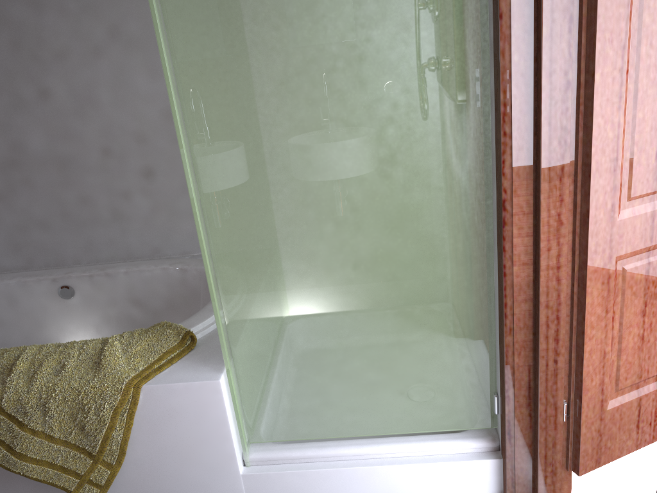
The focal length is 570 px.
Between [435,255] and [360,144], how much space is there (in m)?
0.35

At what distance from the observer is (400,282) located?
150cm

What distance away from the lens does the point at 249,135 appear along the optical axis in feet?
4.54

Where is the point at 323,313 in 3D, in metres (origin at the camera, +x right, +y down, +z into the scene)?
(-0.01, 0.18, 1.54)

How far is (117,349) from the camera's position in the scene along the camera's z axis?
167 cm

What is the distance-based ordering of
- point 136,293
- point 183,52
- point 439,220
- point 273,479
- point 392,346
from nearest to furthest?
point 183,52 < point 439,220 < point 392,346 < point 273,479 < point 136,293

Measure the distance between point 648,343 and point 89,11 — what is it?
88.8 inches

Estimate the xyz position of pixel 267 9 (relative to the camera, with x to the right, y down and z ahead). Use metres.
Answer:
(-0.14, -0.53, 1.28)

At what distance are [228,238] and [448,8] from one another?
2.50ft

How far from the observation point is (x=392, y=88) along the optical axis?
133cm

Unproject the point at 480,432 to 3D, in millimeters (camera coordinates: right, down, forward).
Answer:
(443, 544, 1660)

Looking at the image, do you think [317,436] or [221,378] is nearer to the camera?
[221,378]

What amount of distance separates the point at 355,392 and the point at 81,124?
1.65 meters

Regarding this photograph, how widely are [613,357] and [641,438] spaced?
1.02 ft

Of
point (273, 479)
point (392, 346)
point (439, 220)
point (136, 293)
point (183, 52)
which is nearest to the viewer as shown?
point (183, 52)

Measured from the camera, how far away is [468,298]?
59.2 inches

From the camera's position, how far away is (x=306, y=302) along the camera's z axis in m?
1.53

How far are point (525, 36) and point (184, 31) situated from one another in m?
0.75

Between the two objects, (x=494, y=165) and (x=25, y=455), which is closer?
(x=494, y=165)

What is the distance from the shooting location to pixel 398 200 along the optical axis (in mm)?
1420

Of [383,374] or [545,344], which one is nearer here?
[545,344]

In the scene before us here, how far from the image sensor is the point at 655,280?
4.60 ft

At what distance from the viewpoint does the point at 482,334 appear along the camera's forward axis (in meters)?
1.54
